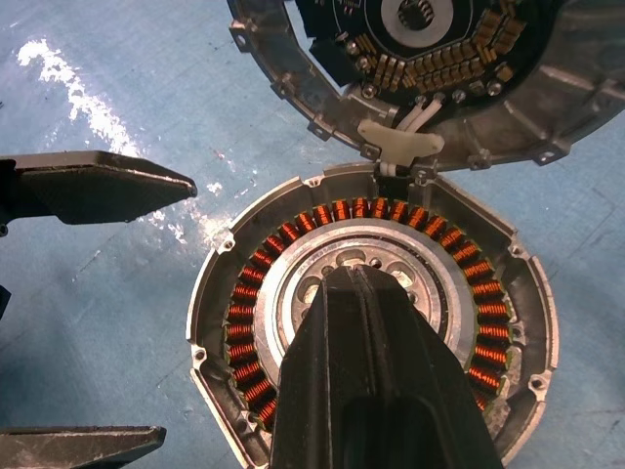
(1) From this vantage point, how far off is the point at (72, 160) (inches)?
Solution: 4.6 inches
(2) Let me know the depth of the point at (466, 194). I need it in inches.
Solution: 4.6 inches
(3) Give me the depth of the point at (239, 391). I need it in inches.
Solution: 4.4 inches
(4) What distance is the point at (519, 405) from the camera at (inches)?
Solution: 3.8 inches
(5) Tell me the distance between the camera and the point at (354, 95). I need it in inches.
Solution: 4.3 inches
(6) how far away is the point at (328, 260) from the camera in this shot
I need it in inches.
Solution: 4.5 inches
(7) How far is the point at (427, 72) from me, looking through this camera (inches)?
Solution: 3.8 inches
